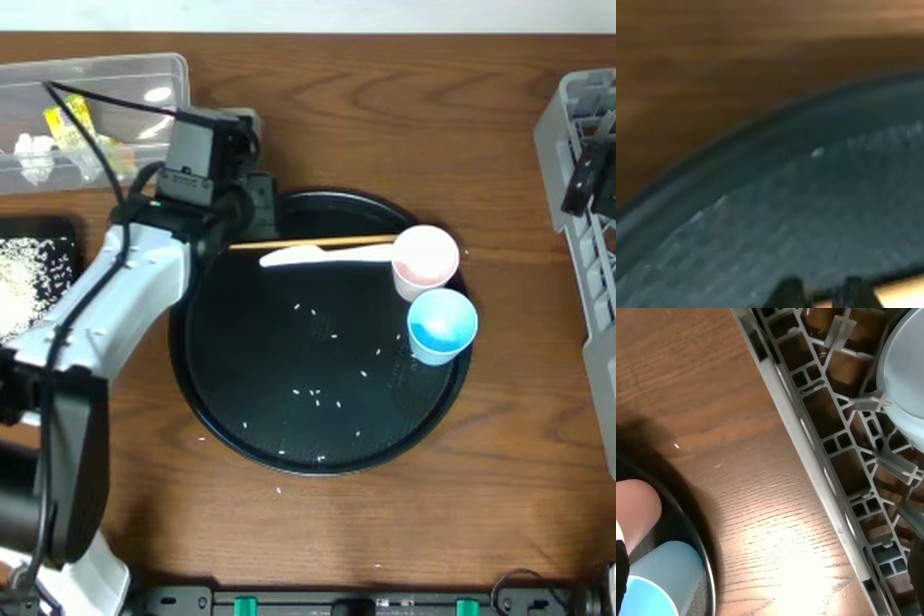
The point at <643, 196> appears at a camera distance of one hundred seventy-three millimetres.
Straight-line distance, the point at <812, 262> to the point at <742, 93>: fifty-seven millimetres.
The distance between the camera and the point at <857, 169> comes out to one hundred ninety-six millimetres.
